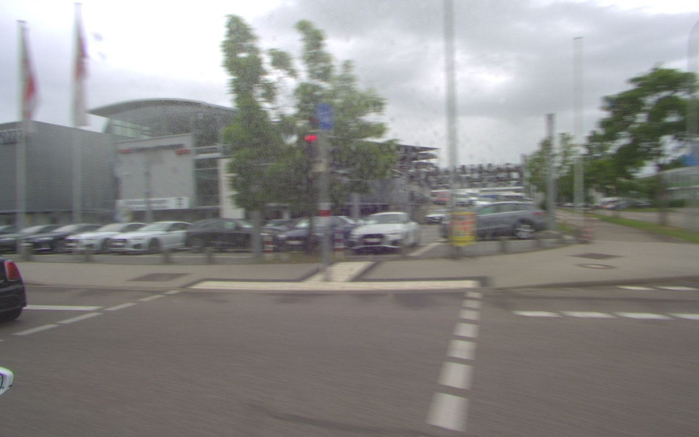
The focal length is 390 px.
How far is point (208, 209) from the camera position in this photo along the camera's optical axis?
115 ft

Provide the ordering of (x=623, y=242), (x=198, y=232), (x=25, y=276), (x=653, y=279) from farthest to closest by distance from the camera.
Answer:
(x=198, y=232) > (x=623, y=242) > (x=653, y=279) > (x=25, y=276)

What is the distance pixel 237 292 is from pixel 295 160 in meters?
3.86

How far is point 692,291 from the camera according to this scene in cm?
678

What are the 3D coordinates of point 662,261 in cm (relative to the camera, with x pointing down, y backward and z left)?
(108, -989, -809)

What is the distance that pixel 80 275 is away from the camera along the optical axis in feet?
35.0

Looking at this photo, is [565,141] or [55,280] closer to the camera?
[55,280]

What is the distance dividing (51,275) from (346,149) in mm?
8694

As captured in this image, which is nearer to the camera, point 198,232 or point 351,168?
point 351,168

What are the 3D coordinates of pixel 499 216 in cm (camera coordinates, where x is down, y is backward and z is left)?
(-9, -1662, -645)

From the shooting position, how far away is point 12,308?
5.47 metres

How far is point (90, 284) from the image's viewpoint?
951 centimetres

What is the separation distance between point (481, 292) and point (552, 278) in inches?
74.2

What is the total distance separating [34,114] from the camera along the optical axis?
50.4ft

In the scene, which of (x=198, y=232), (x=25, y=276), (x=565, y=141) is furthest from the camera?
(x=565, y=141)

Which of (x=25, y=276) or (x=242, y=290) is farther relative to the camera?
(x=242, y=290)

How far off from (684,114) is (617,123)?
3306 mm

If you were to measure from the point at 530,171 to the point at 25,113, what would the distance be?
3096cm

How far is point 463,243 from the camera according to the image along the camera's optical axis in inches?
405

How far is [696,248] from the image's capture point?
12.6 metres

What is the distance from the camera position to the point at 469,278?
822 cm

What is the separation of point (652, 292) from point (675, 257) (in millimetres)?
5491

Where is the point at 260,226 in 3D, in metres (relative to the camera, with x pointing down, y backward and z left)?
(0.26, -13.62, 3.10)
